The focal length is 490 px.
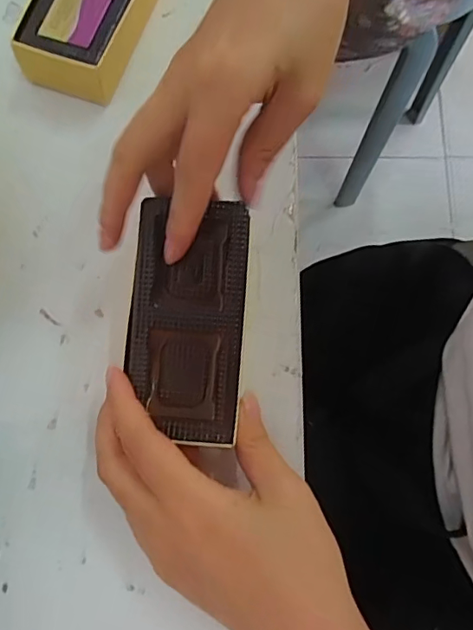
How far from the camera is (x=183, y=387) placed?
22.7 centimetres

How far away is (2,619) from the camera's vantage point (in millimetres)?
217

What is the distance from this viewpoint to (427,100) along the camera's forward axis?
3.853ft

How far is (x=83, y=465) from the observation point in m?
0.24

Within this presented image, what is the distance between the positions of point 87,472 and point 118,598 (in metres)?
0.06

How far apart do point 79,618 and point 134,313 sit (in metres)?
0.15

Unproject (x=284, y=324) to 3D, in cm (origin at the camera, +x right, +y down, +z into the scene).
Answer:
(2.2, 0.8, 27.3)

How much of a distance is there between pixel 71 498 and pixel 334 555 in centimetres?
12.8

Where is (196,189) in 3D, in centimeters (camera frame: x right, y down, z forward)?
(-1.9, -4.9, 20.1)

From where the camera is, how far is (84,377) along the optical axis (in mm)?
252

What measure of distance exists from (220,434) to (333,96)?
1.07 meters

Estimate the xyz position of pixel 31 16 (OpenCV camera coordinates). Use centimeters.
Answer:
(-12.1, -16.8, 27.7)

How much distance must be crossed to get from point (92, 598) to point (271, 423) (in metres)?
0.12

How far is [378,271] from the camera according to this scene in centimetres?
49.8

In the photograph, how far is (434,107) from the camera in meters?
1.18

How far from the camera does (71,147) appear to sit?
0.952ft

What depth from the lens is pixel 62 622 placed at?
8.69 inches
